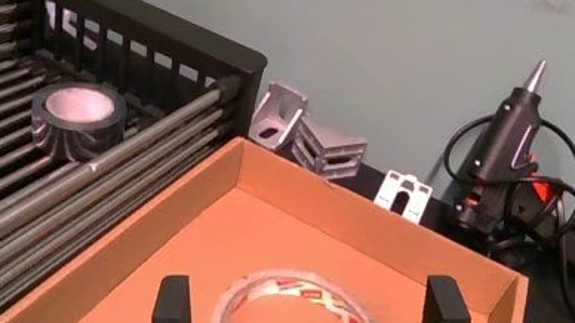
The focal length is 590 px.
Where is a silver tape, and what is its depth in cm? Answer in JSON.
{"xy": [79, 117], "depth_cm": 39.9}
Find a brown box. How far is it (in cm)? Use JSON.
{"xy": [246, 214], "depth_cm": 38.9}
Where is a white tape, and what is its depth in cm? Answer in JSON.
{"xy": [270, 283], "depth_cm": 33.0}
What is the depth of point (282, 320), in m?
0.318
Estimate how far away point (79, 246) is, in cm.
28.8
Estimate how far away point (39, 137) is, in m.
0.376
